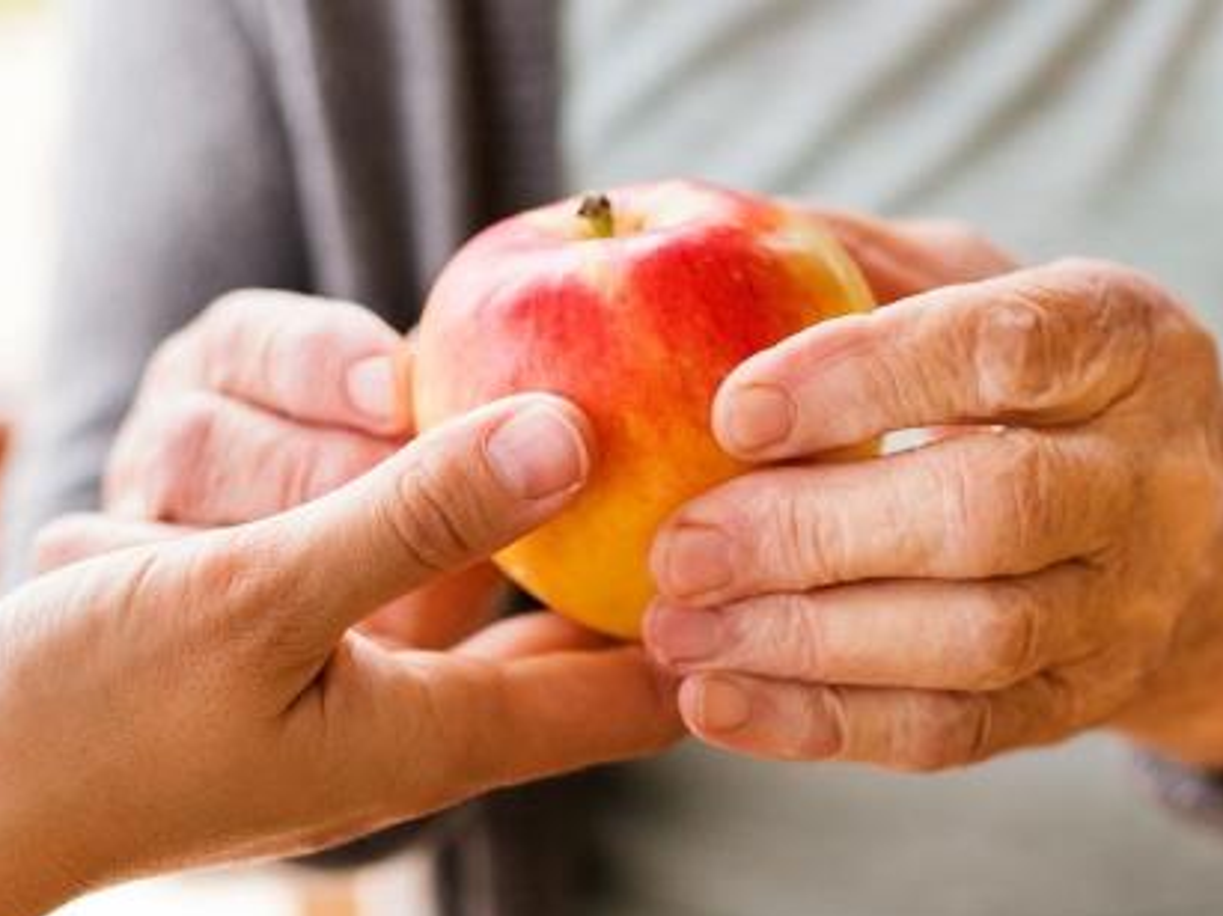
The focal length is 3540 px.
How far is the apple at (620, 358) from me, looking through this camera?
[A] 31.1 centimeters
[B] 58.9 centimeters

[B]

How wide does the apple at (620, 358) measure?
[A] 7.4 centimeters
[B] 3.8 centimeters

[A]

